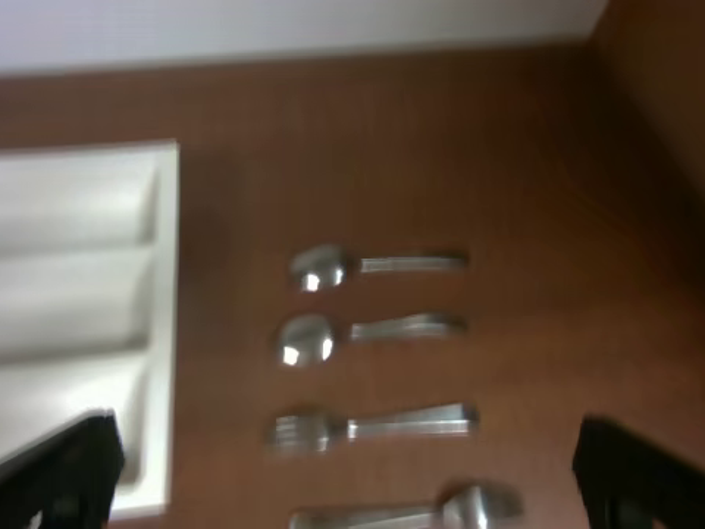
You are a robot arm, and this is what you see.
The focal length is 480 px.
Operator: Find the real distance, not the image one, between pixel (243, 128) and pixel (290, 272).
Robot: 209 mm
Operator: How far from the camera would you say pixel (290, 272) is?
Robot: 479 mm
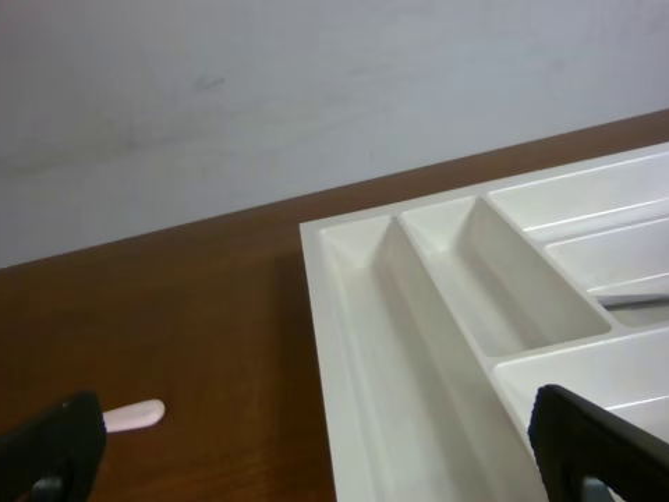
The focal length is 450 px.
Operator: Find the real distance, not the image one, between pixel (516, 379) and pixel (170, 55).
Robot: 504 mm
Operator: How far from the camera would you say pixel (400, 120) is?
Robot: 607 mm
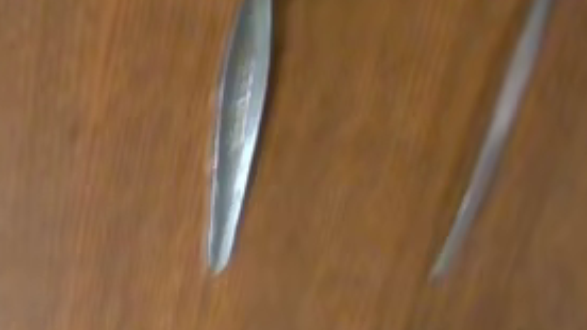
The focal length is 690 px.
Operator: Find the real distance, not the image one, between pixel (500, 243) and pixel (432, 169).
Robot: 36 mm
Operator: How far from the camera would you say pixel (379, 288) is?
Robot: 220 mm
